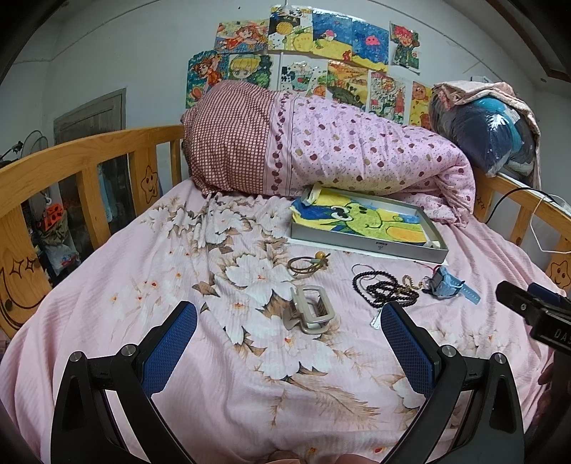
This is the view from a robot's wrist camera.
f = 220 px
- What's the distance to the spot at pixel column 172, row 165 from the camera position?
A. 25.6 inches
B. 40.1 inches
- A
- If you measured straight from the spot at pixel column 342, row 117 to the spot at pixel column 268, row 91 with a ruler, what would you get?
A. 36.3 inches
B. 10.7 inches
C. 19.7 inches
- B
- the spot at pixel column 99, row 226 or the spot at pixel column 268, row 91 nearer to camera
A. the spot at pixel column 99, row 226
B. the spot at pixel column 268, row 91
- A
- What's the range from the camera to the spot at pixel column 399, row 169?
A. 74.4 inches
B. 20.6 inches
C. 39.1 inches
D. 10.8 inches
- B
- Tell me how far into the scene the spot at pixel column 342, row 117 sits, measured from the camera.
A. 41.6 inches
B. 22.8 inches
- B
